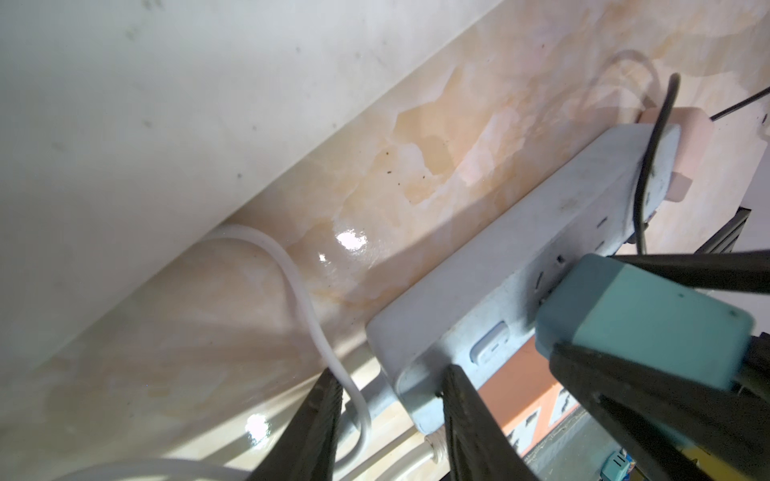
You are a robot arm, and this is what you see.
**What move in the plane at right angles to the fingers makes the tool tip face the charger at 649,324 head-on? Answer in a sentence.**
The move is 3.2 in to the right and 1.0 in up.

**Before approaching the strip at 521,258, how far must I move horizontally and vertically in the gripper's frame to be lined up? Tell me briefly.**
Shift 1.9 in to the right and 1.5 in up.

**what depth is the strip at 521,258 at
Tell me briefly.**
Depth: 3.8 in.

